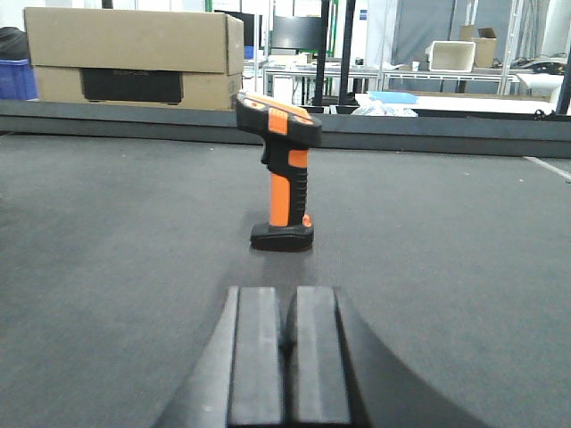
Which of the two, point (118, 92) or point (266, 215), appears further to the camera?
point (118, 92)

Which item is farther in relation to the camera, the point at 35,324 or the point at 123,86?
the point at 123,86

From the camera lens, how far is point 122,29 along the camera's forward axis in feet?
3.379

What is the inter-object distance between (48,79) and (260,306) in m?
1.171

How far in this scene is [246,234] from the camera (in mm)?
579

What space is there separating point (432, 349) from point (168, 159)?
696mm

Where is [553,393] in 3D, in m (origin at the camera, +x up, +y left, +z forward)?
(-0.142, -0.196, 0.326)

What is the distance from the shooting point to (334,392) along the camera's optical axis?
0.267 feet

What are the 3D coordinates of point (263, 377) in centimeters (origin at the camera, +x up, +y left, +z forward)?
(-3.4, 0.4, 8.4)

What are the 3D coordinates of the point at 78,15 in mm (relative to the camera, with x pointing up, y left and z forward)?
(424, 477, 1020)

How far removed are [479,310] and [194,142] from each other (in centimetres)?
81.4

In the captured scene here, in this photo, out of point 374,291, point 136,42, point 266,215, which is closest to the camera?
point 374,291

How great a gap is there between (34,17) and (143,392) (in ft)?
3.355

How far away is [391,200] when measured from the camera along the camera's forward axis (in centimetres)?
71.8

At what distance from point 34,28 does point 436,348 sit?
3.624ft

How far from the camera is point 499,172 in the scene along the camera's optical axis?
89.3 cm

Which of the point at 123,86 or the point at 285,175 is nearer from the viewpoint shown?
the point at 285,175

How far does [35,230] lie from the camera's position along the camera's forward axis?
1.858ft

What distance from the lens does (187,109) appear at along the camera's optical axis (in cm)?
106.5

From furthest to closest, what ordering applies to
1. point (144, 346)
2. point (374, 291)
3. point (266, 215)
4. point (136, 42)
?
point (136, 42) → point (266, 215) → point (374, 291) → point (144, 346)

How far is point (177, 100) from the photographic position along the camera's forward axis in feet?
3.583

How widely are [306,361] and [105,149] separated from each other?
3.283 ft

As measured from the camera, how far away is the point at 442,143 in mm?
1039
